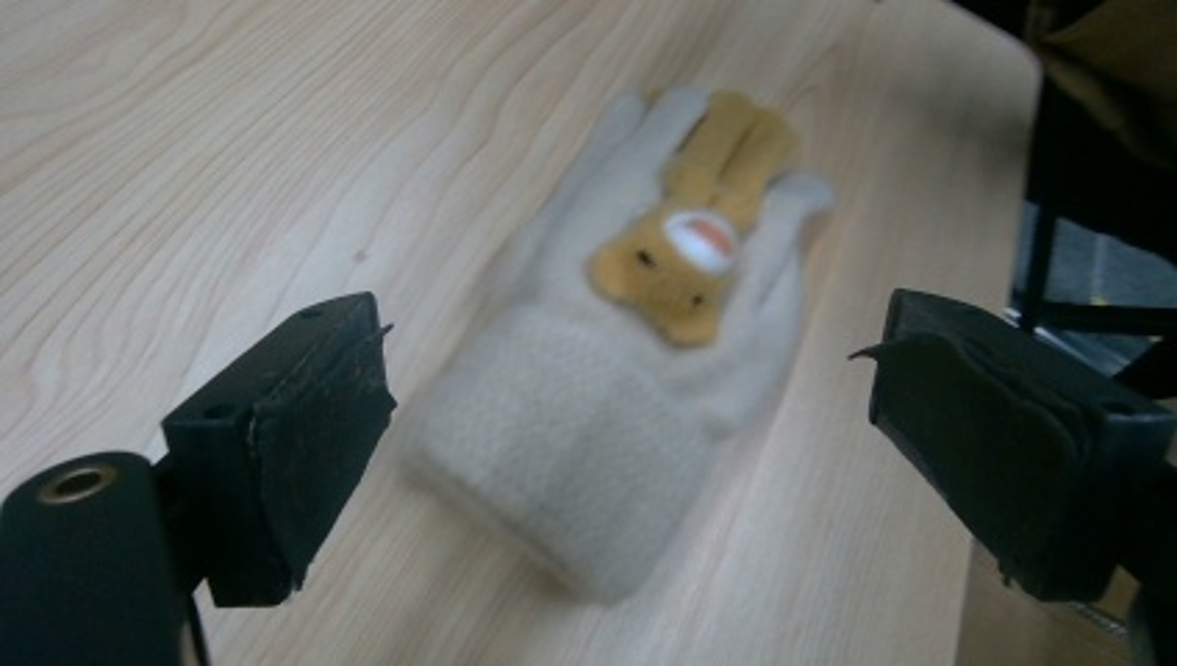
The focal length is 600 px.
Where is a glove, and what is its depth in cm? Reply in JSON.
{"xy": [562, 431], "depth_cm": 15.7}
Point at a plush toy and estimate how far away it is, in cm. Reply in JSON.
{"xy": [664, 267], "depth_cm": 16.6}
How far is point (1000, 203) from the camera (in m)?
0.296
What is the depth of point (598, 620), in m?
0.173
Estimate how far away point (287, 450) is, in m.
0.070
